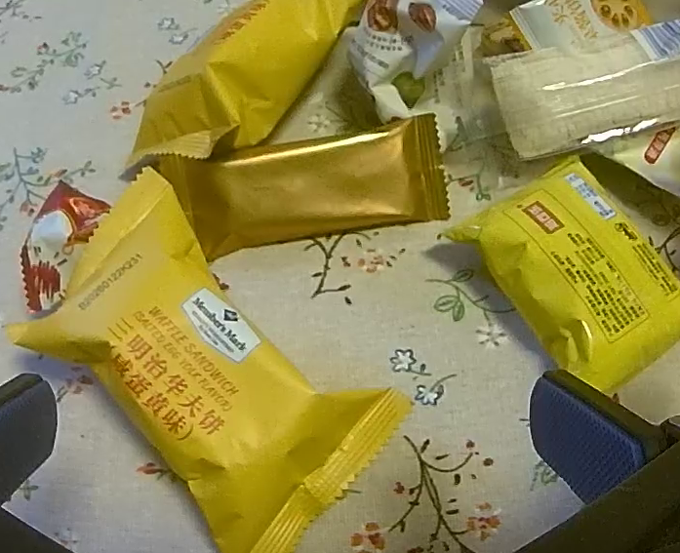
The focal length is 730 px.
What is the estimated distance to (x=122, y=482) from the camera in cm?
22.2

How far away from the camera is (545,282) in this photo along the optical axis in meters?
0.23

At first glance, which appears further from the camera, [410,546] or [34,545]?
[410,546]

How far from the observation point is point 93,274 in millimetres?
217

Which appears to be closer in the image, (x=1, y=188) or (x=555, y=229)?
(x=555, y=229)

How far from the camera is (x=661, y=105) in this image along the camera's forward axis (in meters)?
0.26

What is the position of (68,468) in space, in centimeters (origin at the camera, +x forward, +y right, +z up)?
(22.4, -8.8, -6.5)

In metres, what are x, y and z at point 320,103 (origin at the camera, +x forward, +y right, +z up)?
(0.309, -0.008, 0.074)

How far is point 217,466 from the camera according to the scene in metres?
0.19

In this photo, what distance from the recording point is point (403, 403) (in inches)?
8.70

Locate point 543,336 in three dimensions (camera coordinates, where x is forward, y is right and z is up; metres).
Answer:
(0.234, 0.067, -0.021)

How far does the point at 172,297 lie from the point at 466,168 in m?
0.14

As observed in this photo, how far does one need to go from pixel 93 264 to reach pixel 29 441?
0.337 feet

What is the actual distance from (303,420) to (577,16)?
0.20 metres

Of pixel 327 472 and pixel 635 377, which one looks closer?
pixel 327 472

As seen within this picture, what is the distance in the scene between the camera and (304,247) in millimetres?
273

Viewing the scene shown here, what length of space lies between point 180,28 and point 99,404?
0.20 m

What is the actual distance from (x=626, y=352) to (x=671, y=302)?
0.03 meters

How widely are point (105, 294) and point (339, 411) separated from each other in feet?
0.25

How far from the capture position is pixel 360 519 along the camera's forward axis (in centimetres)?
21.8

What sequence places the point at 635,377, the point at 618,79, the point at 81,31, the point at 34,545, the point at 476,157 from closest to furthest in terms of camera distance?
1. the point at 34,545
2. the point at 635,377
3. the point at 618,79
4. the point at 476,157
5. the point at 81,31

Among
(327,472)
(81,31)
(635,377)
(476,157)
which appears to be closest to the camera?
(327,472)

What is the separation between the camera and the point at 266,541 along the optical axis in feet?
0.66
